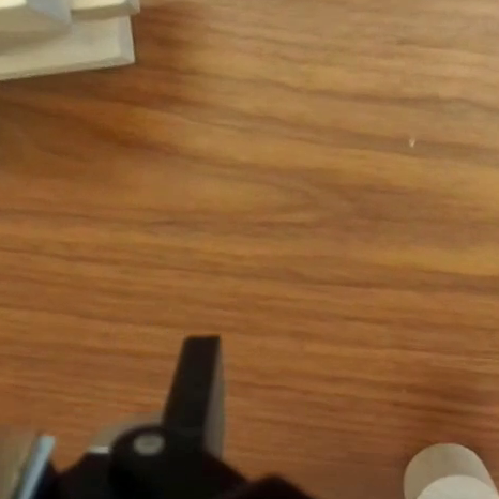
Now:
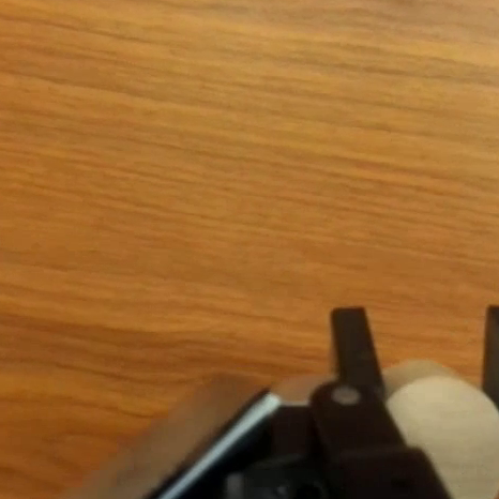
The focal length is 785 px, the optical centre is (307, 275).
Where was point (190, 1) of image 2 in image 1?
[141, 218]
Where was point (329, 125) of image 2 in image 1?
[297, 341]
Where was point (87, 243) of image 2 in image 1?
hidden
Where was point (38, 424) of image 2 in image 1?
out of view
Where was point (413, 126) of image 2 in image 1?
[388, 339]
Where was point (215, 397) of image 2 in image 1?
on the gripper
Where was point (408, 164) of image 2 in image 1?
[385, 379]
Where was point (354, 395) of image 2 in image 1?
on the gripper
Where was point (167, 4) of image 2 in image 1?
[117, 223]
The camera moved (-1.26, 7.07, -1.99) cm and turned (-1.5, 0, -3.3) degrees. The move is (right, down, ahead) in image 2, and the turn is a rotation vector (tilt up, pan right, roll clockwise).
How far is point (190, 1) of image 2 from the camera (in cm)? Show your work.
Same point in image 1: (141, 218)
Lens distortion: small
Corrected for the turn = (141, 218) rotated by (1.5, 0, 3.3) degrees = (145, 188)
Parallax in y = 188 - 1 = 187 px
Pixels from centre = 188 - 275 = -87 px
Depth = (focal length * move down - pixels from centre * move ahead) / parallax = (785 * 7.07 - (-87) * (-1.99)) / 187 = (5549.95 - 173.13) / 187 = 5376.82 / 187 = 28.8 cm
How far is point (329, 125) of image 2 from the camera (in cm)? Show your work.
Same point in image 1: (297, 341)
Lens distortion: small
Corrected for the turn = (297, 341) rotated by (1.5, 0, 3.3) degrees = (294, 320)
Parallax in y = 320 - 125 = 195 px
Pixels from centre = 320 - 275 = 45 px
Depth = (focal length * move down - pixels from centre * move ahead) / parallax = (785 * 7.07 - 45 * (-1.99)) / 195 = (5549.95 - (-89.55)) / 195 = 5639.5 / 195 = 28.9 cm
